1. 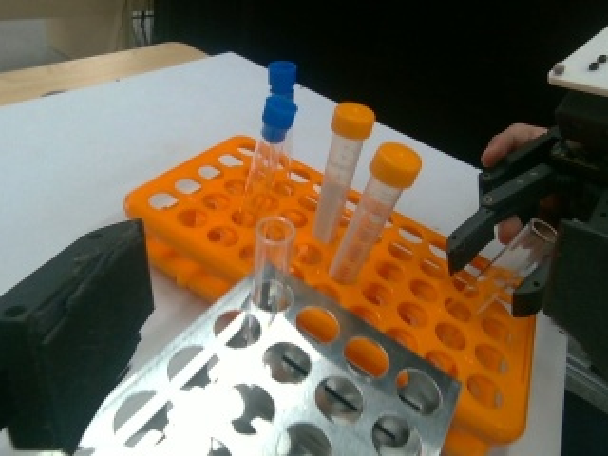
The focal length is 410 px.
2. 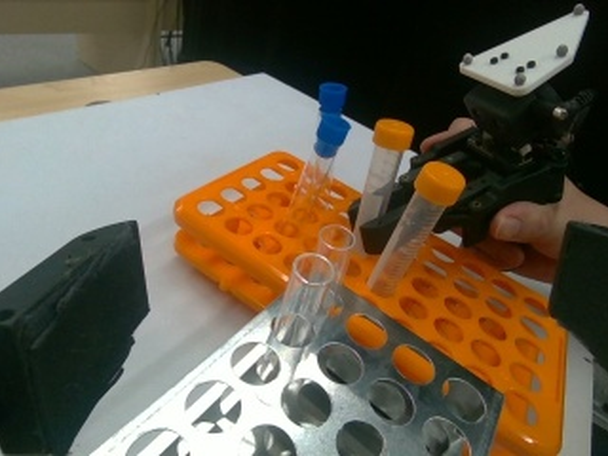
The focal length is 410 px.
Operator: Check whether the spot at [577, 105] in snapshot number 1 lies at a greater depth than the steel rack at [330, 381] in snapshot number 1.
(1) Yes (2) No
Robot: 1
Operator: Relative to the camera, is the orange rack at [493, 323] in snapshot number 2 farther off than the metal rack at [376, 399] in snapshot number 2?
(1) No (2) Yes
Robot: 2
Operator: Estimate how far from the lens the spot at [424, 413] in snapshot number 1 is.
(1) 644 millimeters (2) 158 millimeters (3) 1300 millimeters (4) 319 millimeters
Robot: 2
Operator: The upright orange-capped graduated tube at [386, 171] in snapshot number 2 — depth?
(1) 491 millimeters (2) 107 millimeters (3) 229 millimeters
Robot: 3
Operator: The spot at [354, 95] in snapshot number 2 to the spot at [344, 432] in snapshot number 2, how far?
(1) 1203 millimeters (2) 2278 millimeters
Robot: 1
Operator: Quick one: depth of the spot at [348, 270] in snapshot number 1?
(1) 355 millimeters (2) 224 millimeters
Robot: 2
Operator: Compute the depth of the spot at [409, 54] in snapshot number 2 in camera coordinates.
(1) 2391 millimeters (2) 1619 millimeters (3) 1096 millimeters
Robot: 3
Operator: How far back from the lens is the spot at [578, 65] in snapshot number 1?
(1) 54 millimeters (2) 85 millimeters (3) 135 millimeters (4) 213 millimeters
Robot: 4
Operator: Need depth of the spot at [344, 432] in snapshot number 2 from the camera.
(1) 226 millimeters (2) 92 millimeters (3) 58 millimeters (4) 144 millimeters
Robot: 4
